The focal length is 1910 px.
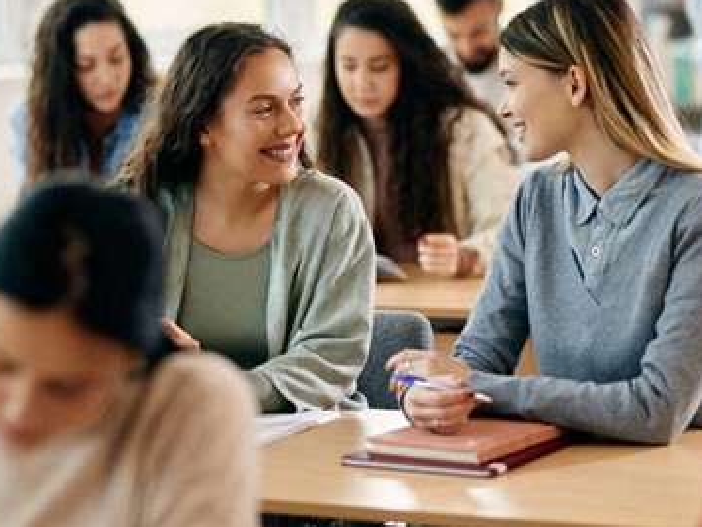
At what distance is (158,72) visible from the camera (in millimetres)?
6391

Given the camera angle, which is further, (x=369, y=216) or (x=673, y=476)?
(x=369, y=216)

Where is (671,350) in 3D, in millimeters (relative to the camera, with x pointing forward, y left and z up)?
(2761, -465, -126)

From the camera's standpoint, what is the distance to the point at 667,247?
9.31 ft

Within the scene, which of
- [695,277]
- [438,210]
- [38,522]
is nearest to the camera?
[38,522]

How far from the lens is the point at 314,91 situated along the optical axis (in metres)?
7.40

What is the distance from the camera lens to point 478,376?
288 centimetres

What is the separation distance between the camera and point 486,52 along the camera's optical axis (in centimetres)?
578

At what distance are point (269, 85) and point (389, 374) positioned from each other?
0.55m

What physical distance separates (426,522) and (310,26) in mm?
5301

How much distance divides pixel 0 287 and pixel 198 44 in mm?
1697

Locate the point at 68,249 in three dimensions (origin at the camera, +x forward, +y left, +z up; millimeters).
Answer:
(1603, 236, 12)

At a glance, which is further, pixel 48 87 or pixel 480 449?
pixel 48 87

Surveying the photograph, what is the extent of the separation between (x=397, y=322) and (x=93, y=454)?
167 cm

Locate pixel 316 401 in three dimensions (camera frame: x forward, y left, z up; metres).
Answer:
(3.07, 0.06, -0.22)

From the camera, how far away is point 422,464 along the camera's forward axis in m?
2.62

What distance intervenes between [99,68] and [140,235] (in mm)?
3866

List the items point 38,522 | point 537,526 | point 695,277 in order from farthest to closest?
point 695,277 → point 537,526 → point 38,522

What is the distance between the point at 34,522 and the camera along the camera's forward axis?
1.71m

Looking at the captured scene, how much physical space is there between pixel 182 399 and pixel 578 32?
141 centimetres

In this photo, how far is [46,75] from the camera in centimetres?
540

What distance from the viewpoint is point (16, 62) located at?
6.26 meters

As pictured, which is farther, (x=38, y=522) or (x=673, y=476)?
(x=673, y=476)
